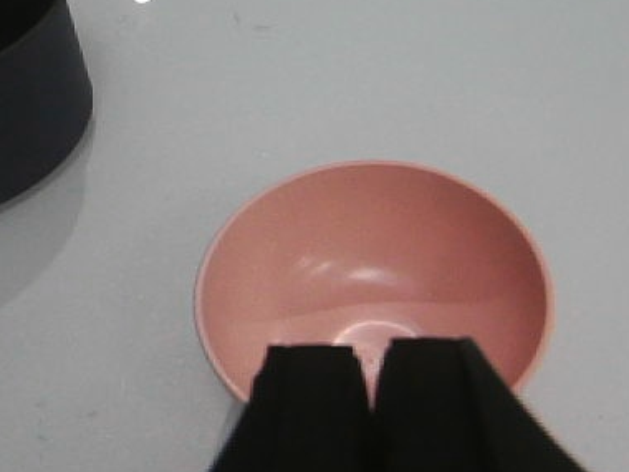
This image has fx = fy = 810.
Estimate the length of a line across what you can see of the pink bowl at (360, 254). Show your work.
Real size: about 14.9 cm
Opposite edges: (196, 285), (545, 270)
Size in the image = sqrt((545 - 196)^2 + (285 - 270)^2) = 349 px
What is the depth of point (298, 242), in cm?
38.6
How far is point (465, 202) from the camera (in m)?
0.38
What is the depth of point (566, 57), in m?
0.52
